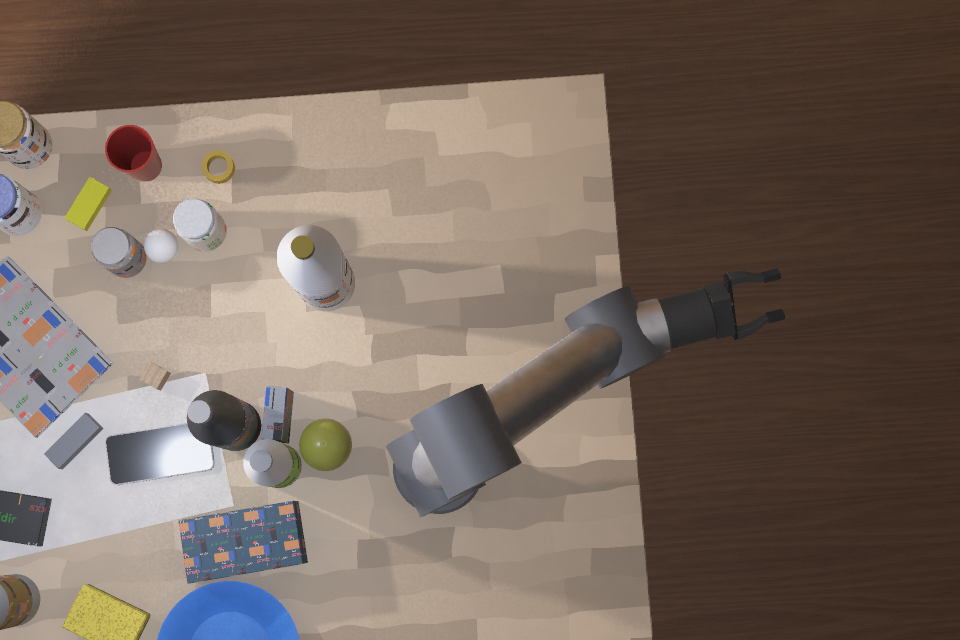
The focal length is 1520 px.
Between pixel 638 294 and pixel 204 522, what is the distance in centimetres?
118.4

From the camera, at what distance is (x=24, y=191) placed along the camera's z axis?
7.360 ft

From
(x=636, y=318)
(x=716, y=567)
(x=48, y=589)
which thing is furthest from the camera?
(x=716, y=567)

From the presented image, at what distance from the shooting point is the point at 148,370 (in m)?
2.26

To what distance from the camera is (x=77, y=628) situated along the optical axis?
2.22 meters

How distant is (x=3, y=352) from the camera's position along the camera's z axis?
2283 mm

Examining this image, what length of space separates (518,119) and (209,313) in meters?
0.56

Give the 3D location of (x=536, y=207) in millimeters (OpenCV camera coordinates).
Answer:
(86, -172, 2326)

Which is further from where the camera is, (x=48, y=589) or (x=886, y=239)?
(x=886, y=239)

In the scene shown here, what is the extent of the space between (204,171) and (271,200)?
0.359ft

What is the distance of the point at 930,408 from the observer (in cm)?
304.6

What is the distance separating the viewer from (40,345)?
7.494 feet

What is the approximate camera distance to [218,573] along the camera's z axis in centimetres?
219.0

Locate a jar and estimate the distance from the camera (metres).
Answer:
(118, 252), 2.210 metres

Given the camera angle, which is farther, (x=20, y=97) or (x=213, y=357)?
(x=20, y=97)

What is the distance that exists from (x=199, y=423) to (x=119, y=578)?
40.1 centimetres

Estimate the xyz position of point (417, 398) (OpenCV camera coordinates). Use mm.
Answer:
(-94, 118, 2288)

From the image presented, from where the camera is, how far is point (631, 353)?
2.09 metres
